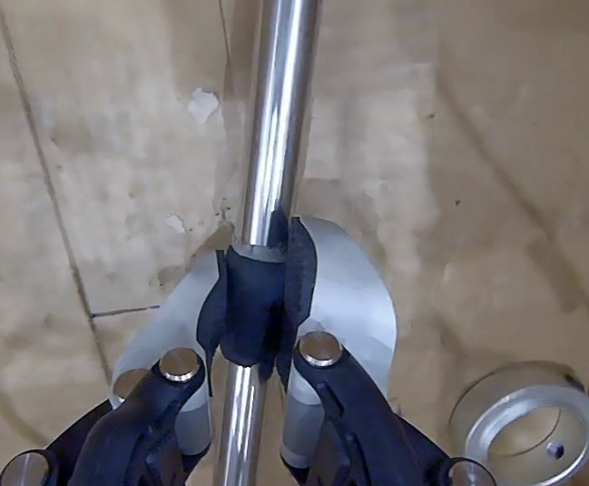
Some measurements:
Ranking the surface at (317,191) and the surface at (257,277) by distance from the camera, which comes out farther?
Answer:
surface at (317,191)
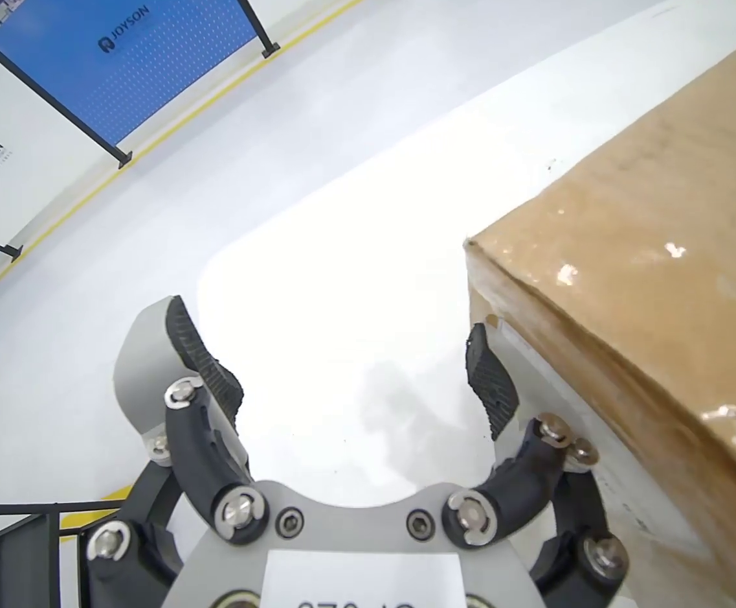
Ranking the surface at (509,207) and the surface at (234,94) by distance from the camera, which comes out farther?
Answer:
surface at (234,94)
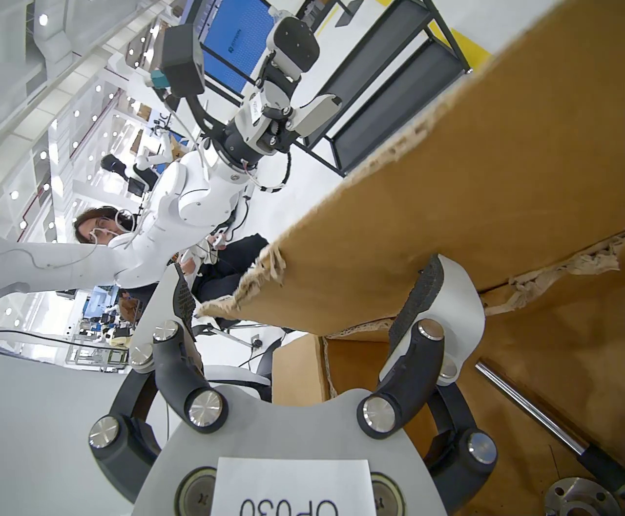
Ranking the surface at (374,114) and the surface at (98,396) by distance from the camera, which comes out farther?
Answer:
surface at (374,114)
